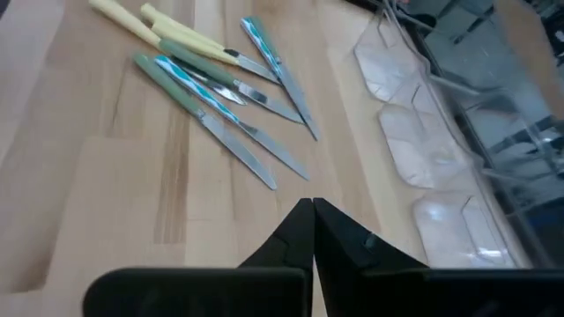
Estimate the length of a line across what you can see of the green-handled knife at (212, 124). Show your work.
Actual span ≈ 21.4 cm
Opposite edges: (136, 54), (275, 183)
Apparent span = √((275 - 136)² + (183 - 54)²) = 190 px
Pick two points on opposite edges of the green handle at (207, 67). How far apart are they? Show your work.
Actual span ≈ 9.8 cm
Opposite edges: (160, 41), (234, 83)
Apparent span = √((234 - 160)² + (83 - 41)²) = 85 px
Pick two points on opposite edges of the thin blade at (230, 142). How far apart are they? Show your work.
Actual span ≈ 11.5 cm
Opposite edges: (204, 115), (276, 188)
Apparent span = √((276 - 204)² + (188 - 115)²) = 103 px
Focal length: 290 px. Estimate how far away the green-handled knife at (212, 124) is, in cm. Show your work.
Distance from the camera = focal length · actual span / apparent span = 290 · 21.4 / 190 = 32.7 cm
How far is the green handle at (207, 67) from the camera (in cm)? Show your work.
Distance from the camera = focal length · actual span / apparent span = 290 · 9.8 / 85 = 33.4 cm
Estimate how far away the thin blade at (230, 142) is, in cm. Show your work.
Distance from the camera = focal length · actual span / apparent span = 290 · 11.5 / 103 = 32.4 cm
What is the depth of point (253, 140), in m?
0.341
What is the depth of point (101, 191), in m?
0.241
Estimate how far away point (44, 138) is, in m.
0.242
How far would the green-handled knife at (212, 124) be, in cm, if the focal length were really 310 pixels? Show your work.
Distance from the camera = focal length · actual span / apparent span = 310 · 21.4 / 190 = 34.9 cm
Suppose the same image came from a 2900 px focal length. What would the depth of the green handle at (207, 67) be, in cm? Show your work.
Distance from the camera = focal length · actual span / apparent span = 2900 · 9.8 / 85 = 334.4 cm
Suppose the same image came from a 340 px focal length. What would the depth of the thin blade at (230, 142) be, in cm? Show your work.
Distance from the camera = focal length · actual span / apparent span = 340 · 11.5 / 103 = 38.0 cm
